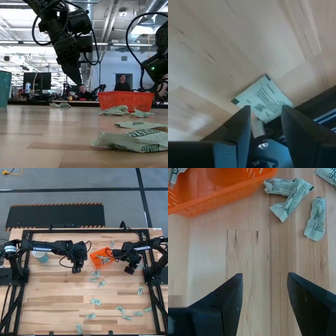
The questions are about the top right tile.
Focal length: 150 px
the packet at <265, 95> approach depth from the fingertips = 1.8 cm
